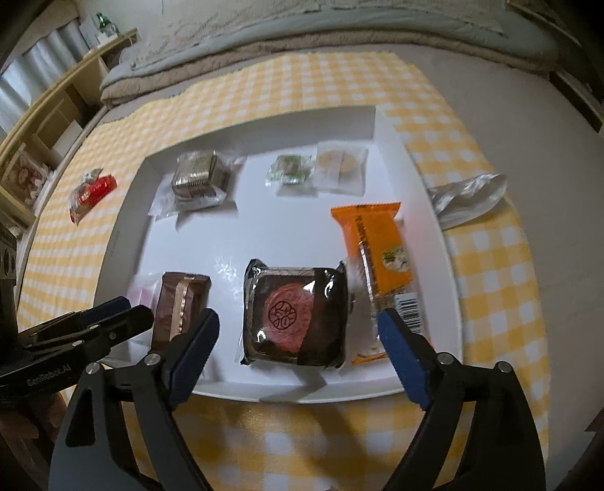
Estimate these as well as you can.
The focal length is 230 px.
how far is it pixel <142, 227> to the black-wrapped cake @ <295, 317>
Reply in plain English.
They're about 23.7 cm apart.

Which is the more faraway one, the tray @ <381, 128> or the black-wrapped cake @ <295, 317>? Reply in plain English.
The tray is more distant.

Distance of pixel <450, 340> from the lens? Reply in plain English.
12.1 cm or so.

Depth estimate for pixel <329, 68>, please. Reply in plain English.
It's about 36.8 cm away.

